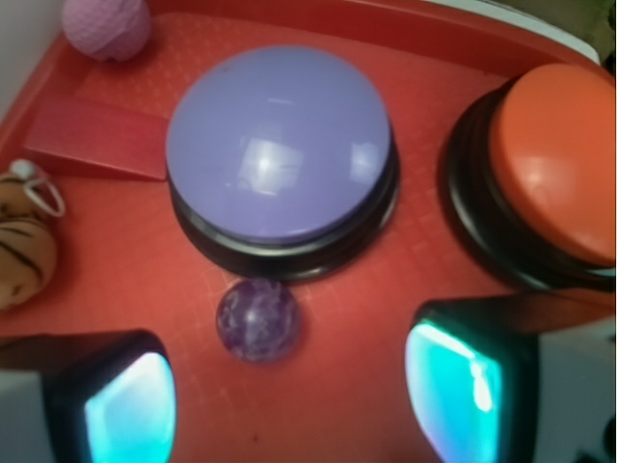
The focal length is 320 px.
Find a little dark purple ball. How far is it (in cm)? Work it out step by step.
Position in the image: (257, 313)
Edge pixels: (216, 320), (300, 320)
Size in the image = 300 - 216 = 84 px
True size: about 2.5 cm
Distance = focal length * true size / size in the image = 320 * 2.5 / 84 = 9.5 cm
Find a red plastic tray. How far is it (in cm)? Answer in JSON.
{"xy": [333, 402], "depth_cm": 10.7}
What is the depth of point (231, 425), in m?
0.11
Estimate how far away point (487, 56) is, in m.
0.13
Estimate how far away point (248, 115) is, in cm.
9.8
